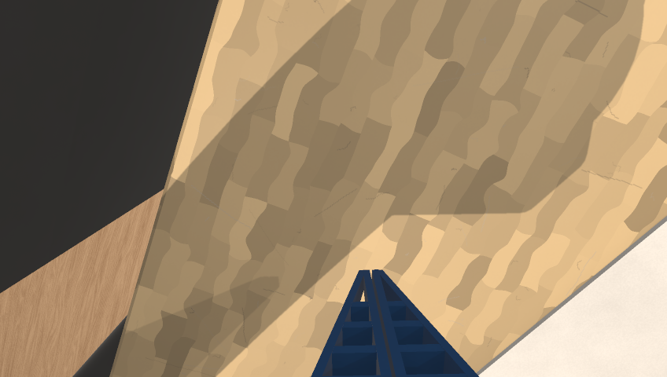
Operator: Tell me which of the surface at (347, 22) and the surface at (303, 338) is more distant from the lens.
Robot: the surface at (303, 338)
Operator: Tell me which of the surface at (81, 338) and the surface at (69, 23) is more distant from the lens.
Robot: the surface at (81, 338)
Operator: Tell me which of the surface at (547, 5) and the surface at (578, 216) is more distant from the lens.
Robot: the surface at (578, 216)
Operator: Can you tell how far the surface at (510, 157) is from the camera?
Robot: 140 mm
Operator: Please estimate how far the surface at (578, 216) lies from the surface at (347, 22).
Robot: 120 mm
